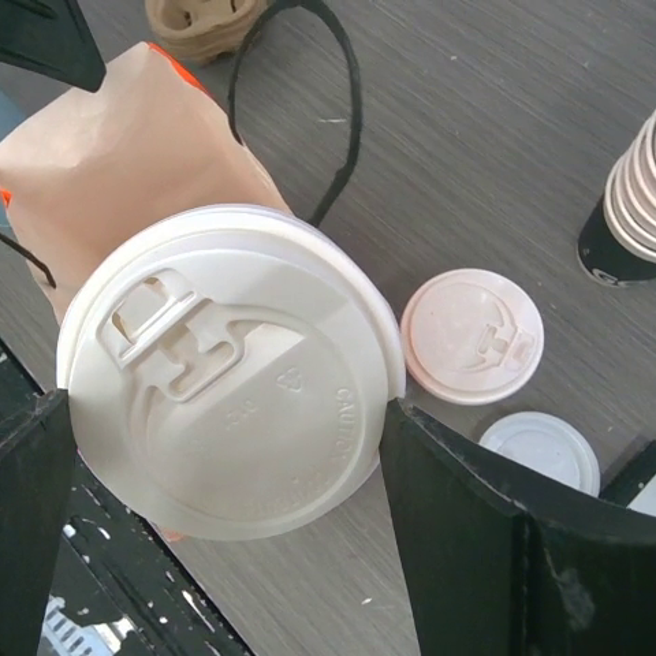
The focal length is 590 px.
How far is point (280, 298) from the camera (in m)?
0.134
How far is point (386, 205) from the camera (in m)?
0.530
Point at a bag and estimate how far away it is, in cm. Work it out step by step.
Pixel: (127, 164)
Edges: (11, 226), (227, 120)
Size in the image = √((227 − 11)² + (226 − 120)²) = 241 px
Actual size ≈ 12.0 cm
Distance = focal length × actual size ÷ size in the image = 590 × 12.0 ÷ 241 = 29.4 cm
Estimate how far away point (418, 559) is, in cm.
11.6
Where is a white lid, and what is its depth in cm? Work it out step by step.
Pixel: (230, 369)
Edges: (119, 247), (341, 503)
Size in the image = √((341 − 119)² + (503 − 247)²) = 339 px
Actual size ≈ 8.3 cm
Distance = focal length × actual size ÷ size in the image = 590 × 8.3 ÷ 339 = 14.4 cm
